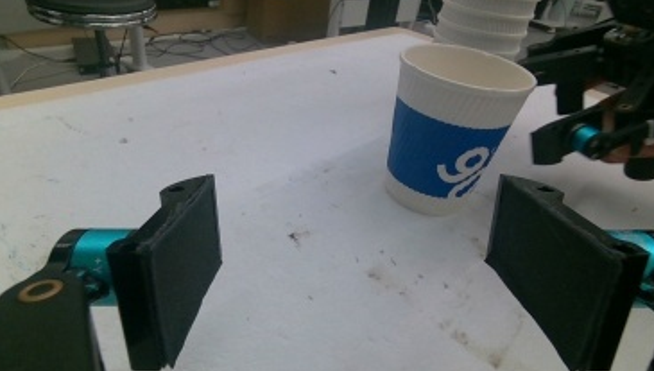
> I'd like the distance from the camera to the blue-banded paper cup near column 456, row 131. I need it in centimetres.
Somewhere near 22.2 centimetres.
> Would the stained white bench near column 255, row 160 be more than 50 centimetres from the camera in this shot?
No
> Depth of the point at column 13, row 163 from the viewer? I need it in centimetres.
Around 24.7 centimetres.
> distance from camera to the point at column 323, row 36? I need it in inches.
About 108.7 inches.
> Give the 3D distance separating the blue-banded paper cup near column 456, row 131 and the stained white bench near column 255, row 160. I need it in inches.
That's roughly 5.6 inches.
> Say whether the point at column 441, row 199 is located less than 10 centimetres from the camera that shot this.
No
